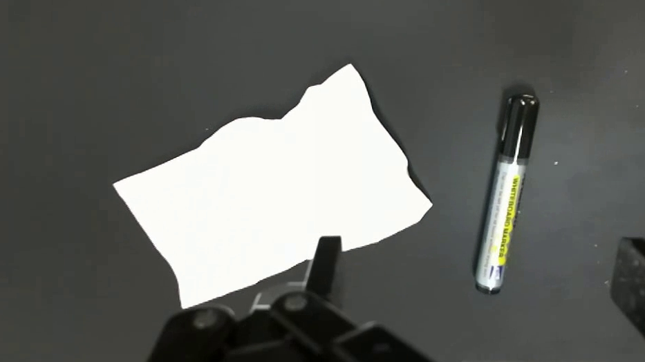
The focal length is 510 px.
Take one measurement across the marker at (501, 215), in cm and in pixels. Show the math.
Real span ≈ 13.2 cm
Edges: (486, 293), (525, 94)
Span in pixels = sqrt((525 - 486)^2 + (293 - 94)^2) = 203 px
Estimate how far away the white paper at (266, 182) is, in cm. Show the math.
Real span ≈ 10.6 cm
Edges: (236, 120), (304, 260)
Span in pixels = sqrt((304 - 236)^2 + (260 - 120)^2) = 156 px
Depth = focal length * real span / span in pixels = 510 * 10.6 / 156 = 34.7 cm
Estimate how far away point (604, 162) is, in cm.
30.6
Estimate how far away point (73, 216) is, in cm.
37.7
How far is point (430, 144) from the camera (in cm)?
31.8
